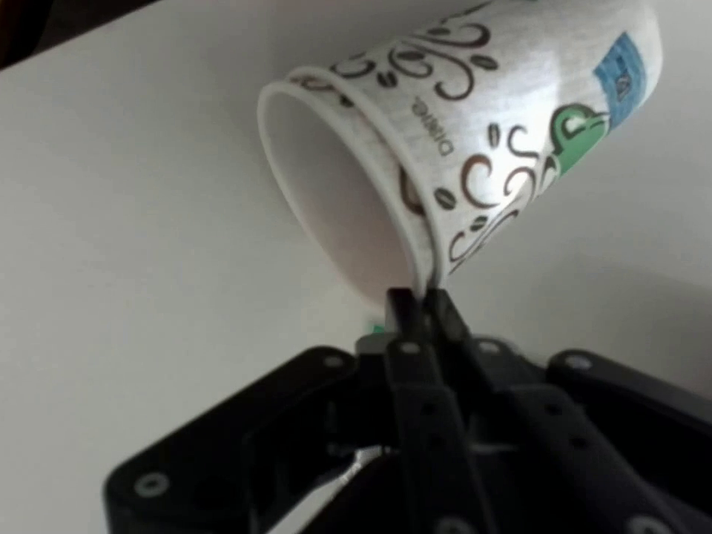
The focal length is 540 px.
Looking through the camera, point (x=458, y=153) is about 16.0 cm away.
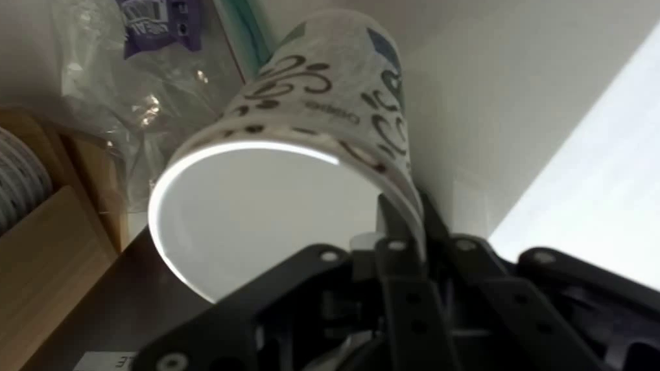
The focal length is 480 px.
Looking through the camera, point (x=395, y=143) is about 15.1 cm away.
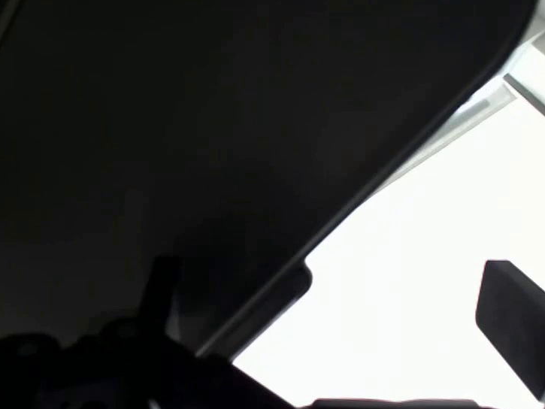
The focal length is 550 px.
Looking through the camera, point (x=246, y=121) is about 13.9 cm away.
